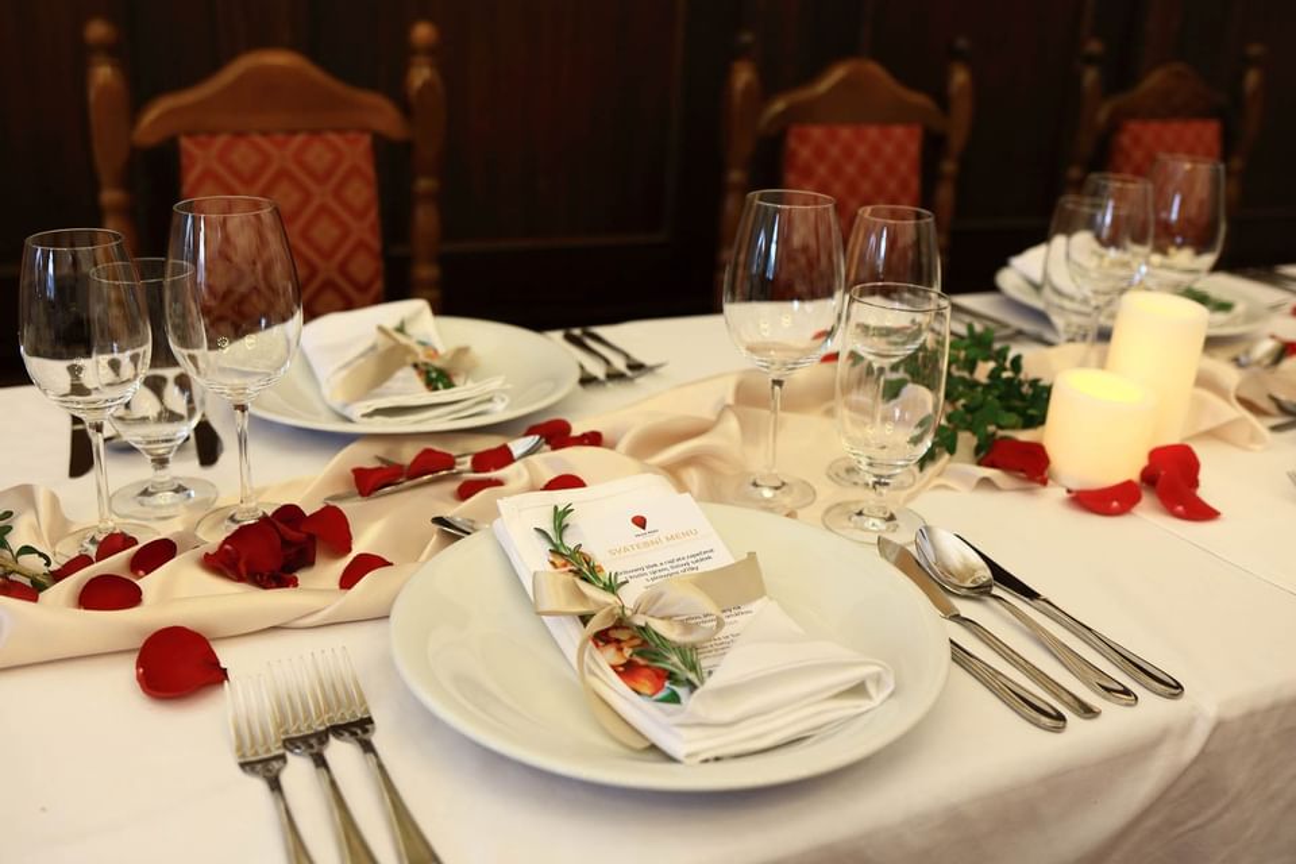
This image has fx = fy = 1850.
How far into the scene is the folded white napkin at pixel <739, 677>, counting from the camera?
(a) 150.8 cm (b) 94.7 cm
b
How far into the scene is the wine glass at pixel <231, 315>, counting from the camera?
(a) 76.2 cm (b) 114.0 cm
b
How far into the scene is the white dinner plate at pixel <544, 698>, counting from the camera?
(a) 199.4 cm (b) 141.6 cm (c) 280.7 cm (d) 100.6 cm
d
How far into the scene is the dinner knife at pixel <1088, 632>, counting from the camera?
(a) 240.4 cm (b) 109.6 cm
b
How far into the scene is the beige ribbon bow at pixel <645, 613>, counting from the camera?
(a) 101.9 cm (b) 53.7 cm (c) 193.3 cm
a
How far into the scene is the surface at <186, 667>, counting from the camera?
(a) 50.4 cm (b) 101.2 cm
b
